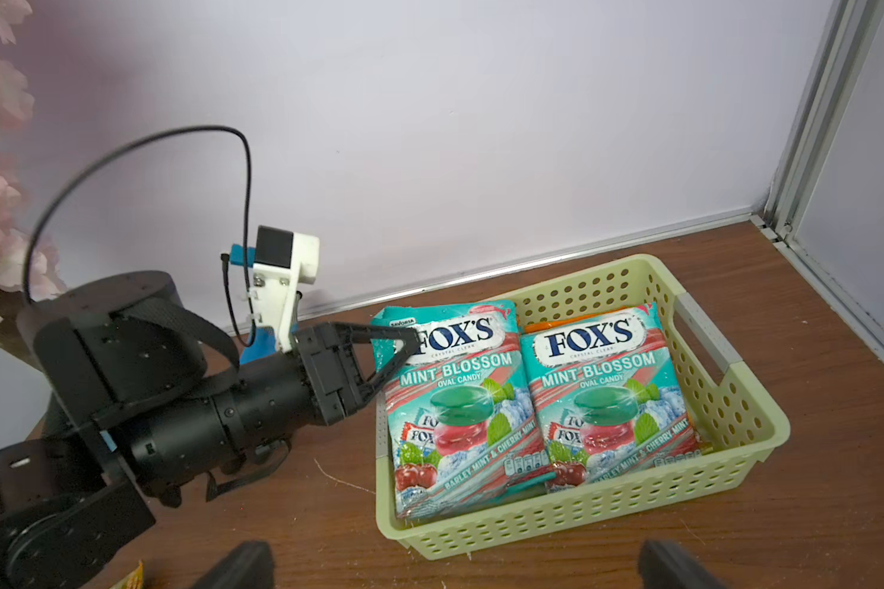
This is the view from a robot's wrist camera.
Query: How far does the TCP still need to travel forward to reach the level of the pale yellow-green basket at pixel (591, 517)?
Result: 17.0 centimeters
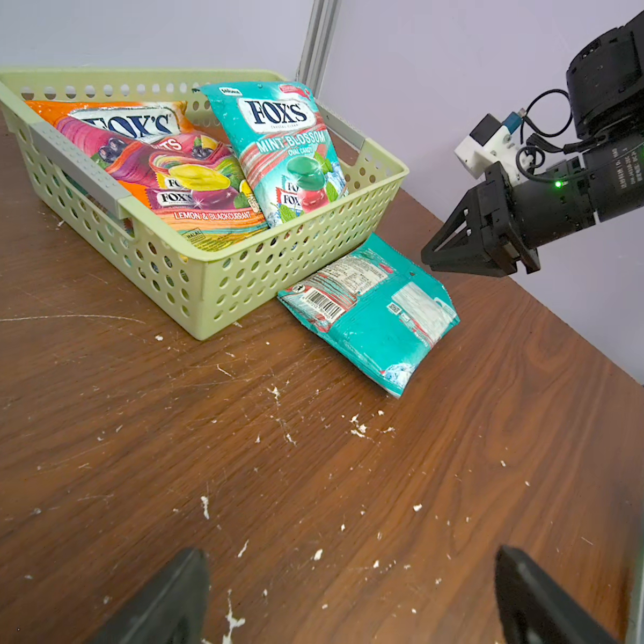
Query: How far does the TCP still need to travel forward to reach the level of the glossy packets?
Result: 34.6 centimeters
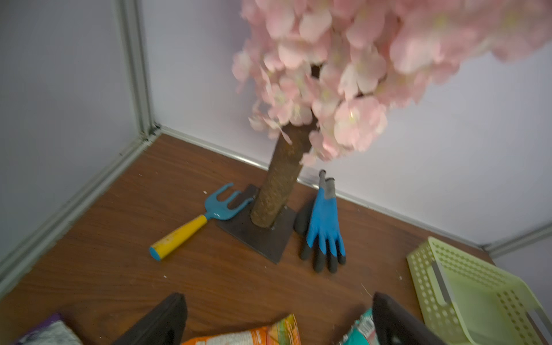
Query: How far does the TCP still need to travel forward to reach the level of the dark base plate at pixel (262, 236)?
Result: 25.9 centimeters
